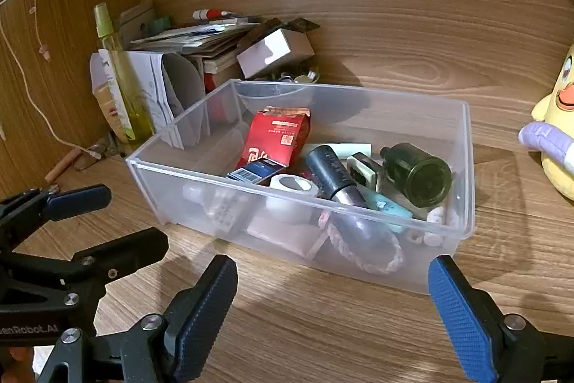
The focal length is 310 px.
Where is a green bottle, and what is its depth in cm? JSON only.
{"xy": [422, 176], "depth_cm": 22.1}
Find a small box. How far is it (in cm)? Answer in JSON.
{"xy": [285, 47], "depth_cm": 32.7}
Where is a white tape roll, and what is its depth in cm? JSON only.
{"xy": [285, 210], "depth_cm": 17.8}
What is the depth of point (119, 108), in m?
0.336
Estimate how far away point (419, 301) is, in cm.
19.2
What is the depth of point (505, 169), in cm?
29.2
